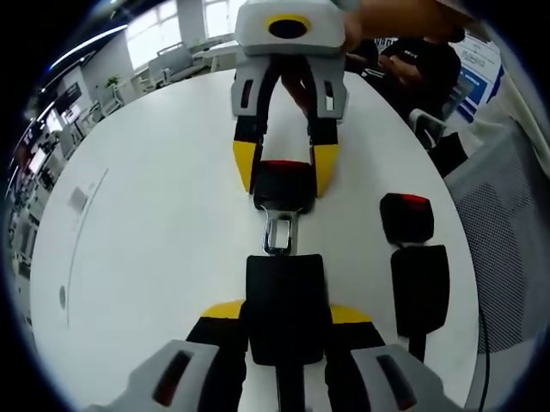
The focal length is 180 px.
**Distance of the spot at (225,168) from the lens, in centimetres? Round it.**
The spot at (225,168) sits about 19 cm away.

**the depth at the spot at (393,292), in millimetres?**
125 mm.

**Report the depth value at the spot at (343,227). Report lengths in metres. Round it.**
About 0.15 m from the camera.

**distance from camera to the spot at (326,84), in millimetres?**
It's roughly 120 mm from the lens.

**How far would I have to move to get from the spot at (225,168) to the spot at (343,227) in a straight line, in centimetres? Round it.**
I'd say 14 cm.

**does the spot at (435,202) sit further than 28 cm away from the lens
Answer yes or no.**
no

